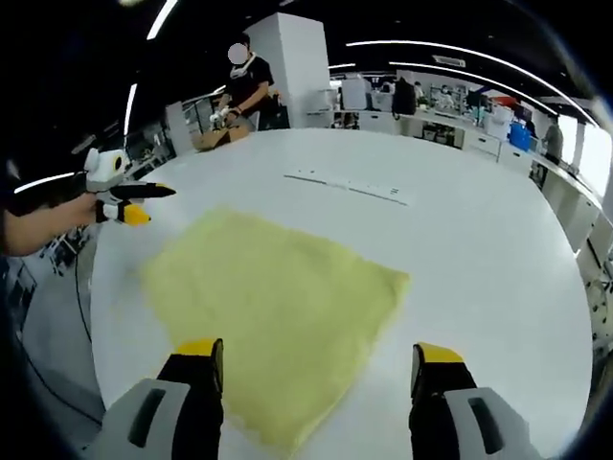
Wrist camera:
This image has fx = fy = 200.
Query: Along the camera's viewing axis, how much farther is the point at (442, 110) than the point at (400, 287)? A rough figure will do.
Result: 125 inches
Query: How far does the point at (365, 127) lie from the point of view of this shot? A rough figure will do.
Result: 74 inches
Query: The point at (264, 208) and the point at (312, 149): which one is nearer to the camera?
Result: the point at (264, 208)
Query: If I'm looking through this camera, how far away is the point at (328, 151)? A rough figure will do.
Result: 23 inches
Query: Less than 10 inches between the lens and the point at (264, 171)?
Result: no
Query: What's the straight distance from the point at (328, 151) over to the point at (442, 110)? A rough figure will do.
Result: 205 inches
